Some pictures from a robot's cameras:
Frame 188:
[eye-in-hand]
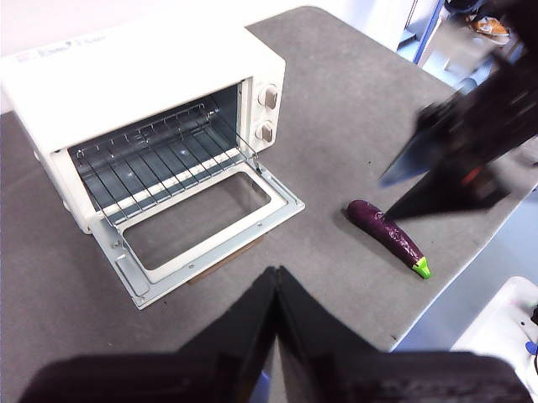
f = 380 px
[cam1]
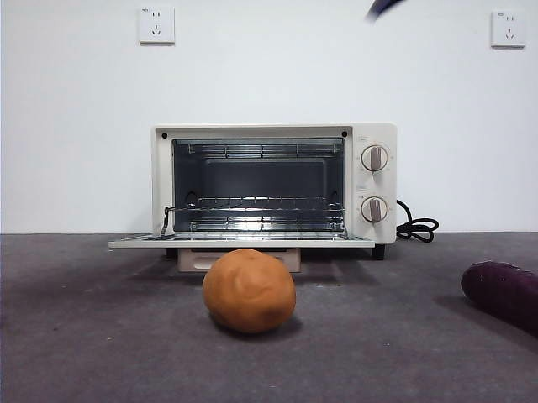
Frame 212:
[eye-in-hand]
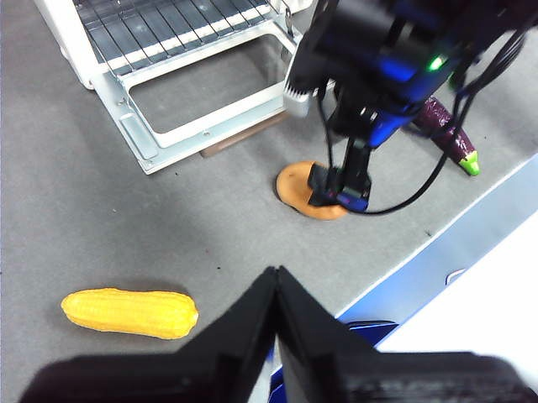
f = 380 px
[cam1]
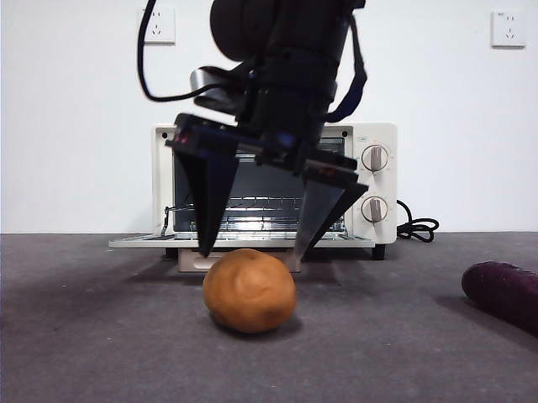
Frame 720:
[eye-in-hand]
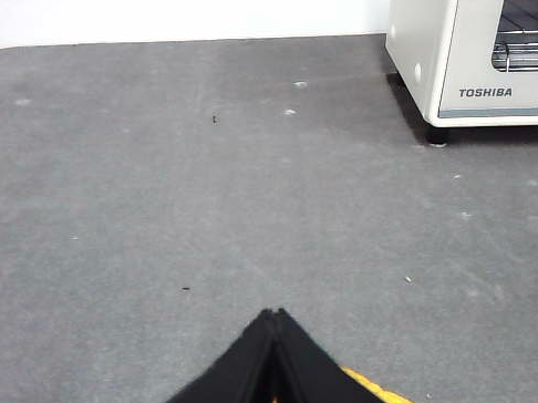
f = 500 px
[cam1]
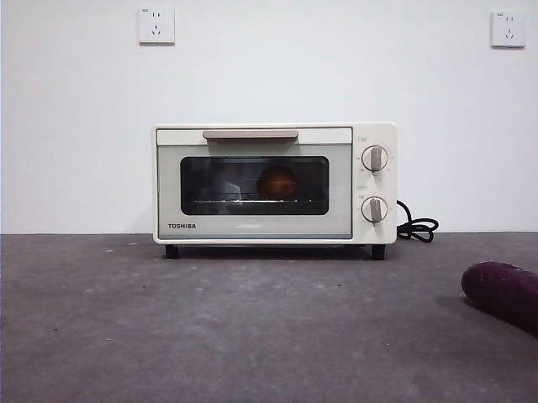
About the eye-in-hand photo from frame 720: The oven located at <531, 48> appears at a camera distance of 38.5 centimetres.
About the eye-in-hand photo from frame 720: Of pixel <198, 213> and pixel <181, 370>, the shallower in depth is pixel <181, 370>.
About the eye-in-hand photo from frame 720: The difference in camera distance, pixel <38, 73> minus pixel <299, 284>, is 33.6 centimetres.
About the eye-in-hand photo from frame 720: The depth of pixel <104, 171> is 42.6 centimetres.
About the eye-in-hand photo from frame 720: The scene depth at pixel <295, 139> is 46.6 centimetres.
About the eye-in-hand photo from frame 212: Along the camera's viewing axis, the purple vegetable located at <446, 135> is 53.6 centimetres out.
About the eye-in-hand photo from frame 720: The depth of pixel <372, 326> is 27.2 centimetres.
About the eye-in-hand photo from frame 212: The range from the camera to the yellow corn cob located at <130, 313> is 37.8 centimetres.
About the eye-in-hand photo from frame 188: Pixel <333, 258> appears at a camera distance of 62.1 centimetres.
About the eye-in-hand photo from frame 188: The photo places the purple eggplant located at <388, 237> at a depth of 62.9 centimetres.
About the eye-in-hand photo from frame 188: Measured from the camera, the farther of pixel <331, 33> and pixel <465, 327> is pixel <331, 33>.
